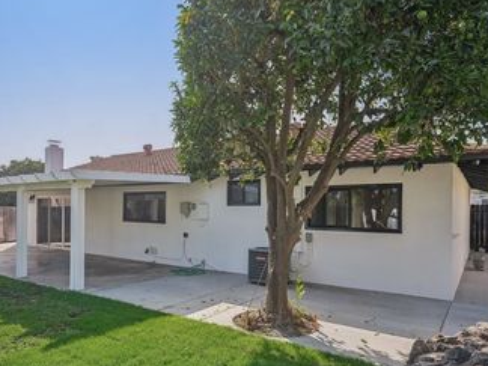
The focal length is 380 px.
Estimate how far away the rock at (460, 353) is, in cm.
390.4
